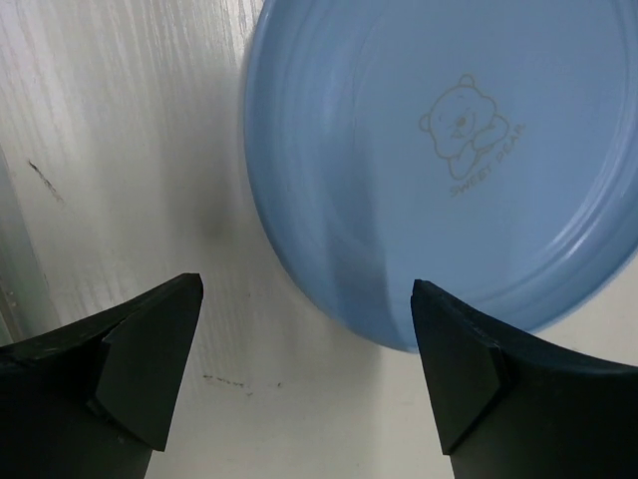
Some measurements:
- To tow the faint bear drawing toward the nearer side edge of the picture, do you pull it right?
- Yes.
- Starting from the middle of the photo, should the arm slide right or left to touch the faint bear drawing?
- Right.
